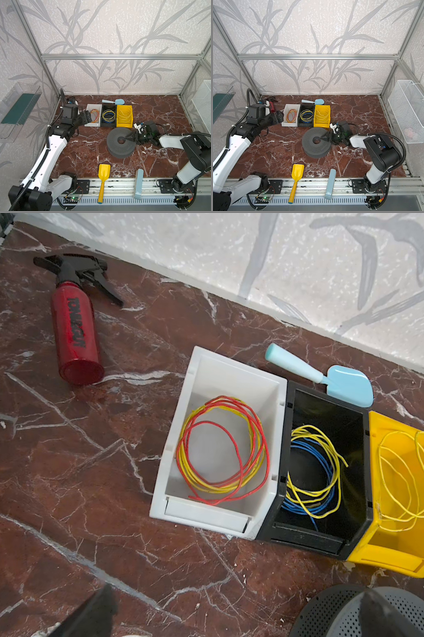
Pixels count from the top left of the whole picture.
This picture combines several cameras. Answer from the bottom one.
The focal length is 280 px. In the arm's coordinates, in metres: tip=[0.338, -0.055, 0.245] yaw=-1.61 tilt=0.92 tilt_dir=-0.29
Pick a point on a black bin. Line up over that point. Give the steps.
Black bin: pixel (311, 537)
Going straight down, the gripper lands at: (165, 589)
Offset right in the image ≈ 0.159 m
Offset up in the image ≈ 0.050 m
Image right, in the arm's axes = (cos(yaw), sin(yaw)) = (cos(-1.61), sin(-1.61)) = (-0.039, -0.999)
Image up, in the arm's axes = (-sin(yaw), cos(yaw)) = (0.999, -0.039)
Move = offset right × image right + offset up × image up = 0.159 × (-0.039, -0.999) + 0.050 × (0.999, -0.039) = (0.044, -0.161) m
Target = tip + move = (0.338, -0.055) + (0.044, -0.161) = (0.382, -0.216) m
Distance to move = √(0.044² + (-0.161)²) = 0.167 m
Already lined up (within 0.02 m)? 0.167 ≥ 0.02, so no
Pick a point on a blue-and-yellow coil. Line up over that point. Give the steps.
Blue-and-yellow coil: pixel (311, 473)
Going straight down, the gripper lands at: (165, 589)
Offset right in the image ≈ 0.193 m
Offset up in the image ≈ 0.139 m
Image right, in the arm's axes = (cos(yaw), sin(yaw)) = (cos(-1.61), sin(-1.61)) = (-0.039, -0.999)
Image up, in the arm's axes = (-sin(yaw), cos(yaw)) = (0.999, -0.039)
Move = offset right × image right + offset up × image up = 0.193 × (-0.039, -0.999) + 0.139 × (0.999, -0.039) = (0.131, -0.198) m
Target = tip + move = (0.338, -0.055) + (0.131, -0.198) = (0.469, -0.253) m
Distance to move = √(0.131² + (-0.198)²) = 0.237 m
Already lined up (within 0.02 m)? 0.237 ≥ 0.02, so no
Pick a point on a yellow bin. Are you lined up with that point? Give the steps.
Yellow bin: pixel (405, 553)
Going straight down, the gripper lands at: (165, 589)
Offset right in the image ≈ 0.296 m
Offset up in the image ≈ 0.036 m
Image right, in the arm's axes = (cos(yaw), sin(yaw)) = (cos(-1.61), sin(-1.61)) = (-0.039, -0.999)
Image up, in the arm's axes = (-sin(yaw), cos(yaw)) = (0.999, -0.039)
Move = offset right × image right + offset up × image up = 0.296 × (-0.039, -0.999) + 0.036 × (0.999, -0.039) = (0.024, -0.297) m
Target = tip + move = (0.338, -0.055) + (0.024, -0.297) = (0.362, -0.352) m
Distance to move = √(0.024² + (-0.297)²) = 0.298 m
Lined up (within 0.02 m)? 0.298 ≥ 0.02, so no
